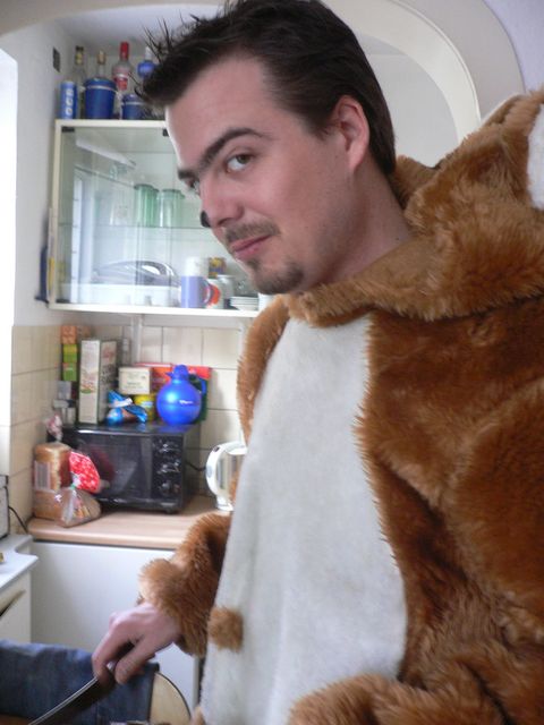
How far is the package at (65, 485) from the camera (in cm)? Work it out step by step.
Opposite edges: (62, 443), (62, 526)
Real size ≈ 26.7 cm
Size in the image = 526 - 443 = 83 px
Focal length ≈ 730 px
Depth = focal length × real size / size in the image = 730 × 26.7 / 83 = 234.8 cm
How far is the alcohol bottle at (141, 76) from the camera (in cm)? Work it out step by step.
Opposite edges: (146, 45), (145, 117)
Real size ≈ 24.5 cm
Size in the image = √((146 - 145)² + (117 - 45)²) = 72 px
Depth = focal length × real size / size in the image = 730 × 24.5 / 72 = 248.4 cm
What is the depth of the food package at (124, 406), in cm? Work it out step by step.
Opposite edges: (105, 416), (148, 416)
Real size ≈ 15.0 cm
Size in the image = 148 - 105 = 43 px
Depth = focal length × real size / size in the image = 730 × 15.0 / 43 = 254.7 cm
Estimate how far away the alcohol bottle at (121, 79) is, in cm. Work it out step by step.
Opposite edges: (126, 41), (116, 117)
Real size ≈ 26.3 cm
Size in the image = √((126 - 116)² + (117 - 41)²) = 77 px
Depth = focal length × real size / size in the image = 730 × 26.3 / 77 = 249.3 cm
